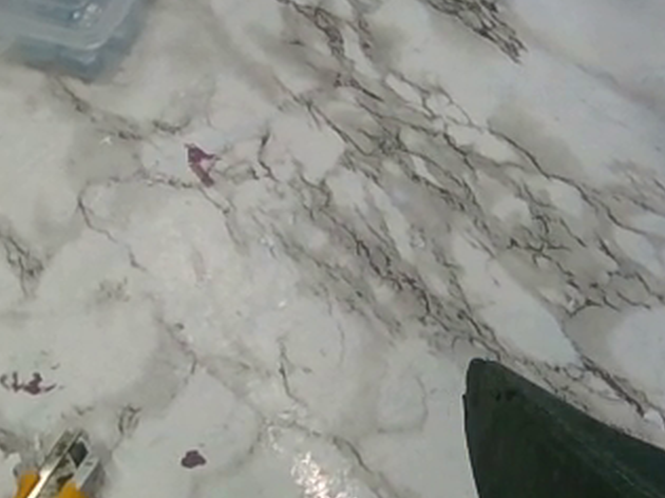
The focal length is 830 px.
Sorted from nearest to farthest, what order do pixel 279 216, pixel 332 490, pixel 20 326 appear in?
pixel 332 490
pixel 20 326
pixel 279 216

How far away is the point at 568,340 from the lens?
14.19 inches

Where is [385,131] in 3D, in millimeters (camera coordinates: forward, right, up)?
(414, 25, 57)

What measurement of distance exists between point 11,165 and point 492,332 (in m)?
0.247

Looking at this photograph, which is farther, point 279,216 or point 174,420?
point 279,216

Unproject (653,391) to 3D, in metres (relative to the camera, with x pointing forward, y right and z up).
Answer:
(0.350, 0.131, -0.059)

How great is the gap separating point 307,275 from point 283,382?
2.05 inches

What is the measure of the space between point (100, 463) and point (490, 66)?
10.70 inches

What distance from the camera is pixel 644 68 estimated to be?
432 millimetres

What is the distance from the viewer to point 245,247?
0.382 metres

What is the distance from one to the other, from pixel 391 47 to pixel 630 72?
11.9cm

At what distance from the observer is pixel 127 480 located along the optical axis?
12.99 inches

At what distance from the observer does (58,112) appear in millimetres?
421

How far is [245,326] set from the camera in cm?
36.4

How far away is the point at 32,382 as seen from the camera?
35.0 centimetres

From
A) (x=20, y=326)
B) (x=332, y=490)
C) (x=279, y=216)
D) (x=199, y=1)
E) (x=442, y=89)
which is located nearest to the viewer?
(x=332, y=490)

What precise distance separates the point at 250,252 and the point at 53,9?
0.511 ft

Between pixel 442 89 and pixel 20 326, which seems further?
pixel 442 89

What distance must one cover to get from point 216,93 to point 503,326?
185 mm

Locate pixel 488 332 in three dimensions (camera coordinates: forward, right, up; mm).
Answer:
(362, 66, -36)

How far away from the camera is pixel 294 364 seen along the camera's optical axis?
0.355m

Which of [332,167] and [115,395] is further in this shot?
[332,167]

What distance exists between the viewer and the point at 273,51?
44.0 cm
